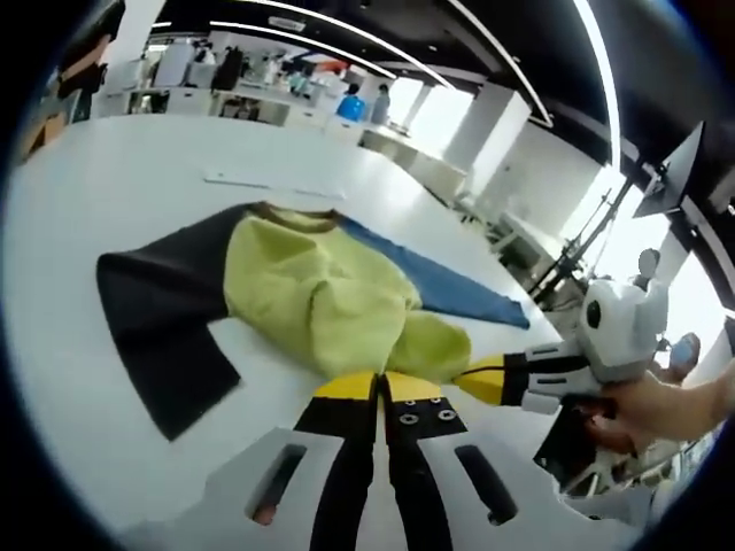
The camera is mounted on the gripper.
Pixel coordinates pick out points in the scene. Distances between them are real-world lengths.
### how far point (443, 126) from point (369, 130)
It comes to 293.1 cm.

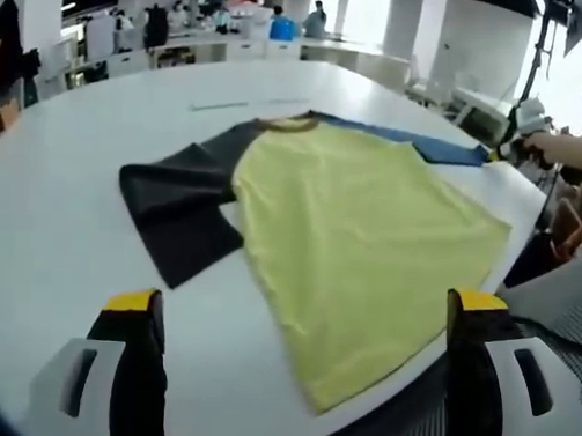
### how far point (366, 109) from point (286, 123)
It comes to 26.9 cm.

